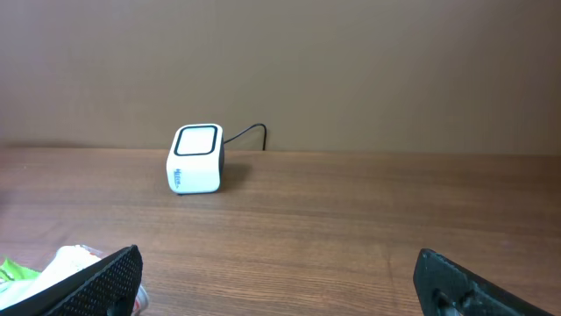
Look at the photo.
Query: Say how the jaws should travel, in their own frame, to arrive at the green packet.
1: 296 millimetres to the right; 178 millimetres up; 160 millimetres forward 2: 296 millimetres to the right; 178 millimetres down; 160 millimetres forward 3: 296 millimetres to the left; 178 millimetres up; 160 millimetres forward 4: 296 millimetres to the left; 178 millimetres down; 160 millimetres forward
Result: 4: 296 millimetres to the left; 178 millimetres down; 160 millimetres forward
